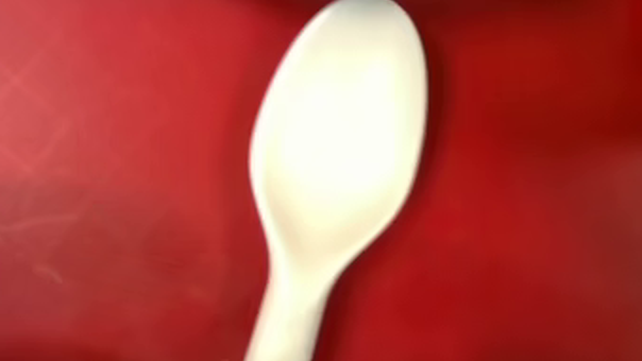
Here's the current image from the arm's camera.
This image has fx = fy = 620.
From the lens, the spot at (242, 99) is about thirteen centimetres away.
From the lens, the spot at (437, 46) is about thirteen centimetres away.
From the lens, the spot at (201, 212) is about thirteen centimetres away.
